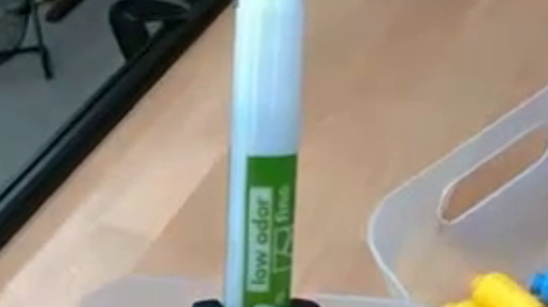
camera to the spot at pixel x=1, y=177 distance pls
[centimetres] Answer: approximately 231.9 centimeters
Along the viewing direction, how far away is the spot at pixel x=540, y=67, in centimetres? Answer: approximately 41.6 centimeters
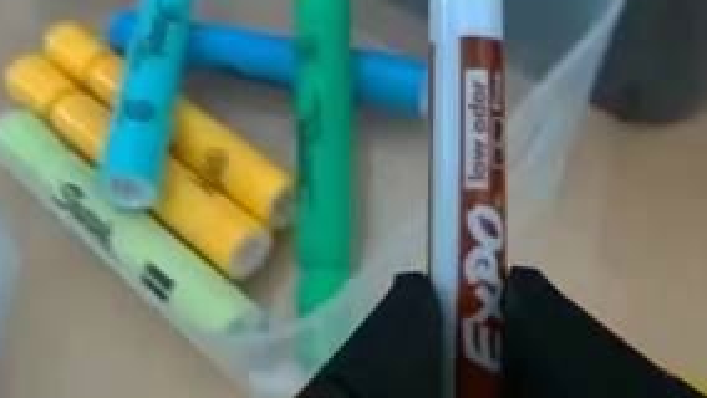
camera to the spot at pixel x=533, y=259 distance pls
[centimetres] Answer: approximately 24.4 centimeters
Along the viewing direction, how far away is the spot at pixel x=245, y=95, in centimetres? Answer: approximately 28.9 centimeters
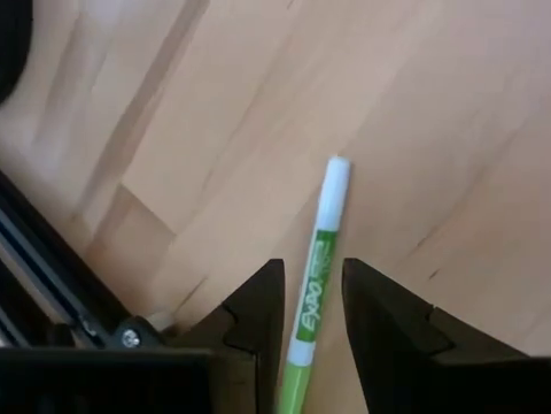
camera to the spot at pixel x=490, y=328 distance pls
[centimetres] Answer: approximately 14.3 centimeters
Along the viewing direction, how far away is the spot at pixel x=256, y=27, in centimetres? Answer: approximately 16.8 centimeters
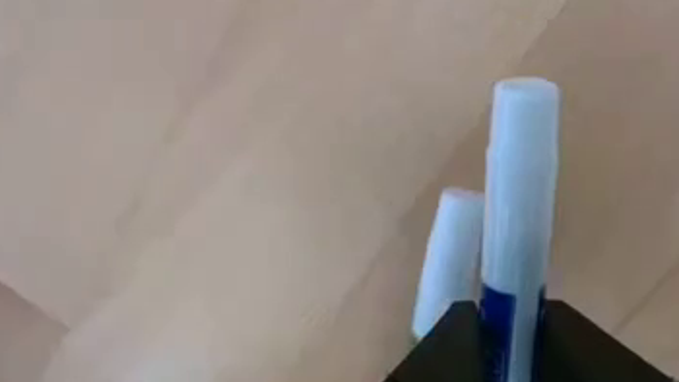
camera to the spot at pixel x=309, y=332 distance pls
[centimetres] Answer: approximately 14.1 centimeters
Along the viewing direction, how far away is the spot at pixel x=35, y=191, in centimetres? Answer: approximately 14.7 centimeters
